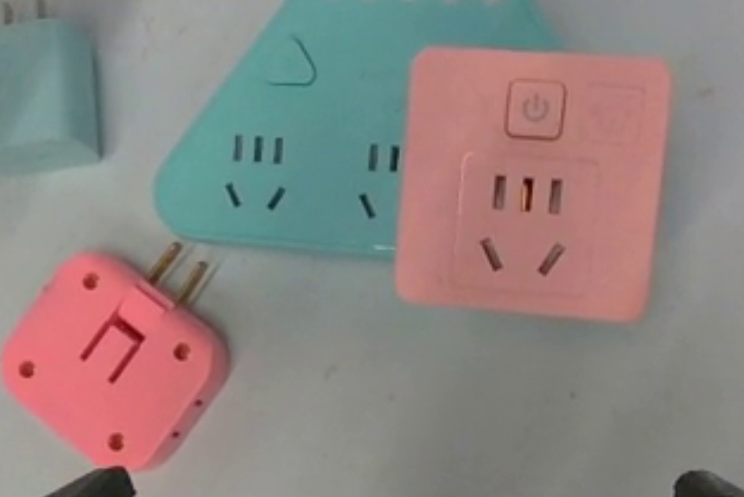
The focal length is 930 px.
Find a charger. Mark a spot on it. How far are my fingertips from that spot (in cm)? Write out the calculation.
Where the fingertips would meet: pixel (400, 489), depth ~ 14.9 cm
Charger: pixel (29, 117), depth ~ 30.0 cm
Ahead = object depth - fingertip depth = 30.0 - 14.9 = 15.1 cm
Right of the fingertips ~ -12.1 cm
Down from the fingertips ~ -10.3 cm
Distance = sqrt(ahead**2 + right**2 + down**2) = sqrt(15.1**2 + (-12.1)**2 + (-10.3)**2) = 21.9 cm
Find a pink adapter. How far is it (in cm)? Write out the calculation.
Position in the image: (536, 151)
Opposite edges: (522, 311), (543, 55)
Size in pixels = sqrt((543 - 522)**2 + (311 - 55)**2) = 257 px
Physical size ~ 5.7 cm
Depth = focal length * physical size / size in pixels = 930 * 5.7 / 257 = 20.6 cm
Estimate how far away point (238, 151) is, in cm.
28.1
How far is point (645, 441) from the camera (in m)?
0.290
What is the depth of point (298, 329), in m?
0.309
